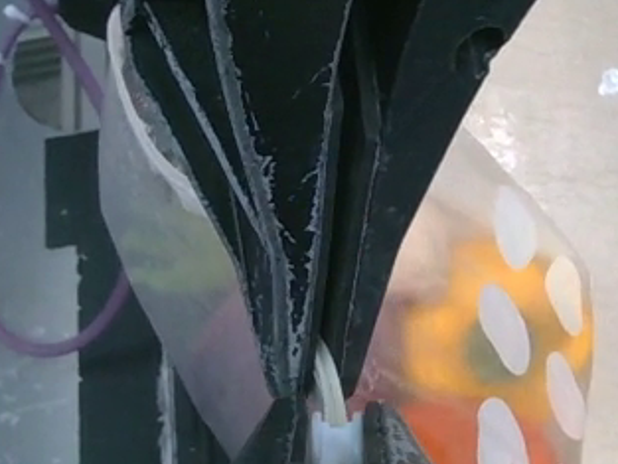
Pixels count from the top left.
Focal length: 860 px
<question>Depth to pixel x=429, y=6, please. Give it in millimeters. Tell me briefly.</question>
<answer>Pixel x=429, y=6 appears at a camera distance of 112 mm.</answer>
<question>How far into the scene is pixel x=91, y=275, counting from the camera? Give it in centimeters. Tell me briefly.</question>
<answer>Pixel x=91, y=275 lies at roughly 46.9 cm from the camera.</answer>
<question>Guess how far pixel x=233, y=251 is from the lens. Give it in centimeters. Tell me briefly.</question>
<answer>The distance from the camera to pixel x=233, y=251 is 16.3 cm.</answer>
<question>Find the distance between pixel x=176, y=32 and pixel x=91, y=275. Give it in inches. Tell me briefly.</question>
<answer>The actual distance between pixel x=176, y=32 and pixel x=91, y=275 is close to 13.4 in.</answer>
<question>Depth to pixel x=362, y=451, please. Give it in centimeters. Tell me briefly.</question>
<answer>Pixel x=362, y=451 is at a depth of 13.4 cm.</answer>
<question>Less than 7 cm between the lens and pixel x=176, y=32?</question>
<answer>No</answer>
